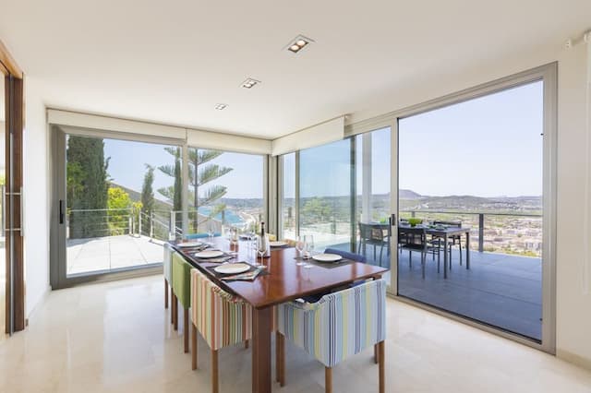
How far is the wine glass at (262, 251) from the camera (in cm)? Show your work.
Edges: (262, 235), (262, 266)
Real span ≈ 26.3 cm
Span in the image = 266 - 235 = 31 px
Focal length ≈ 270 px
Distance = focal length * real span / span in the image = 270 * 26.3 / 31 = 229.1 cm
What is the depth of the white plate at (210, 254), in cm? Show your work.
Edges: (194, 254), (223, 254)
Real span ≈ 25.9 cm
Span in the image = 223 - 194 = 29 px
Distance = focal length * real span / span in the image = 270 * 25.9 / 29 = 241.1 cm
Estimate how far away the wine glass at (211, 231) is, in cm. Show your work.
Edges: (210, 220), (211, 240)
Real span ≈ 25.5 cm
Span in the image = sqrt((211 - 210)^2 + (240 - 220)^2) = 20 px
Distance = focal length * real span / span in the image = 270 * 25.5 / 20 = 344.2 cm
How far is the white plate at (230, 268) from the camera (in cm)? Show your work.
Edges: (214, 268), (250, 268)
Real span ≈ 26.5 cm
Span in the image = 250 - 214 = 36 px
Distance = focal length * real span / span in the image = 270 * 26.5 / 36 = 198.8 cm
